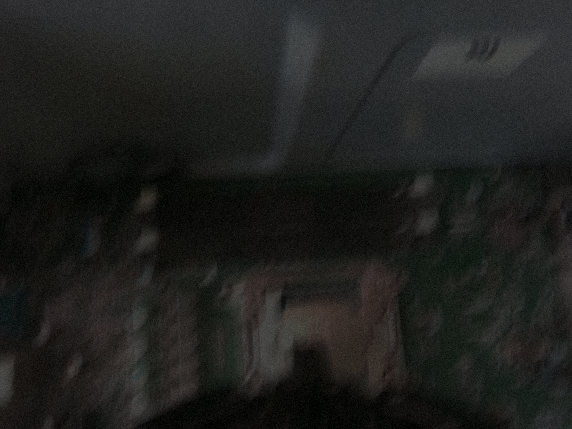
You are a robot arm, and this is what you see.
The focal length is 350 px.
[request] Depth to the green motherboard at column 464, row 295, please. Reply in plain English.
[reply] Somewhere near 19.9 centimetres.
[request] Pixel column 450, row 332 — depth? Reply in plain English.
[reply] The depth is 19.5 centimetres.
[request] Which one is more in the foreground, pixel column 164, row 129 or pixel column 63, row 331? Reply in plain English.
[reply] Closer: pixel column 164, row 129
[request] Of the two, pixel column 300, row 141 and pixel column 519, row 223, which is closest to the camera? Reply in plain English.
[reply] Pixel column 300, row 141 is in front.
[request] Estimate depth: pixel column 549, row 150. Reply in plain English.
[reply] Approximately 20.1 centimetres.
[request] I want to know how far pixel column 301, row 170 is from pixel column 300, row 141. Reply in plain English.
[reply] Roughly 4.4 centimetres.
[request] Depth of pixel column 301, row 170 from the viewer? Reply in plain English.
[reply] Somewhere near 20.1 centimetres.
